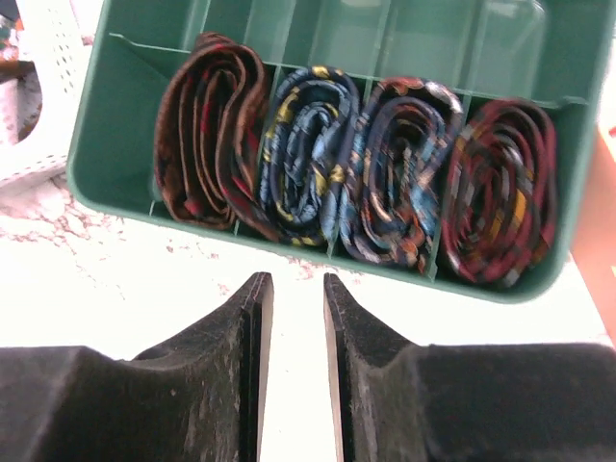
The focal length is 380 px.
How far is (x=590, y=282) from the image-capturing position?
26.1 centimetres

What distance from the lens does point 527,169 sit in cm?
20.8

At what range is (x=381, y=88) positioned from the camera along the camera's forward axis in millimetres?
222

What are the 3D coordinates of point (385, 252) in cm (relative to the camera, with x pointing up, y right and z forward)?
(-1.2, 4.5, 23.0)

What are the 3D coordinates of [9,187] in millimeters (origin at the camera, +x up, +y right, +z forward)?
(39, -253, 313)

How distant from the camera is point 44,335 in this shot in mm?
340

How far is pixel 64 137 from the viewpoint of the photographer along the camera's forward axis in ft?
0.79

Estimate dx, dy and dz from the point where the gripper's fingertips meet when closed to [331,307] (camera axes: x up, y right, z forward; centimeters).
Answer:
(-0.1, 1.2, -4.3)

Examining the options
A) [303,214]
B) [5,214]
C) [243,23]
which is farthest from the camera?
[5,214]

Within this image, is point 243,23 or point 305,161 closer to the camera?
point 305,161

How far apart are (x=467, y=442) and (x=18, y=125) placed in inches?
16.86

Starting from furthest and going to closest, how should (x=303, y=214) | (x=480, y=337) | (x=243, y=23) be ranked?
(x=243, y=23) > (x=480, y=337) > (x=303, y=214)

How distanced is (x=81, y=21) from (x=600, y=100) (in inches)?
16.09

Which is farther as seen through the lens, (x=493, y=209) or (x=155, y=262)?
(x=155, y=262)

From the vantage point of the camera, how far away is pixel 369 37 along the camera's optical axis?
0.981ft

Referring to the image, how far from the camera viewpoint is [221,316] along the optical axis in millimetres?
97

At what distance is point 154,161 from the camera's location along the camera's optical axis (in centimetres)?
21.9

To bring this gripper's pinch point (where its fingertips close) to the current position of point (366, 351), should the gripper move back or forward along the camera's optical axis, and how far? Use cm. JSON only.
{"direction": "back", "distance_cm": 7.7}

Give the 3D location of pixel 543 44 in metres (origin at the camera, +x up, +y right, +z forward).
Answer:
(0.136, 0.168, 0.269)

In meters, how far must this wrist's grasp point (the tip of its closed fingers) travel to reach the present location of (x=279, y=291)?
0.16

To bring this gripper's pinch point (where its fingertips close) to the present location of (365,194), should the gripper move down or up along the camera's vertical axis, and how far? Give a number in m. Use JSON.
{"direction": "up", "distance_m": 0.043}

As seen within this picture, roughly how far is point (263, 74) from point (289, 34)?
110mm

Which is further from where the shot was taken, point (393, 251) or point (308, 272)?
point (308, 272)

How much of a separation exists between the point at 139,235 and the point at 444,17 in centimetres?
30.7

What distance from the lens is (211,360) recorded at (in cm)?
6.7

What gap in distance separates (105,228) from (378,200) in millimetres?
248

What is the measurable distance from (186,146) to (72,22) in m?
0.22
